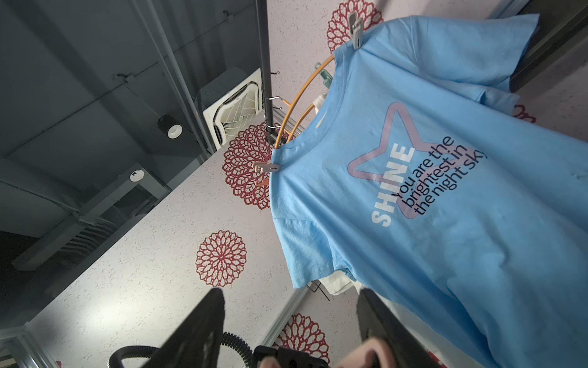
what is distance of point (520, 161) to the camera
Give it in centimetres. Its depth is about 29.8 cm.
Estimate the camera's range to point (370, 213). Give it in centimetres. About 38.9 cm.
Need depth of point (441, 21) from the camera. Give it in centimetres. I'd say 31.0 cm.
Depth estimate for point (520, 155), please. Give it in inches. That's 11.7 in.
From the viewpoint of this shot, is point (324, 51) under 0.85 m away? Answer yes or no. yes
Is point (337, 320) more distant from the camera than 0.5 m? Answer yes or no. yes
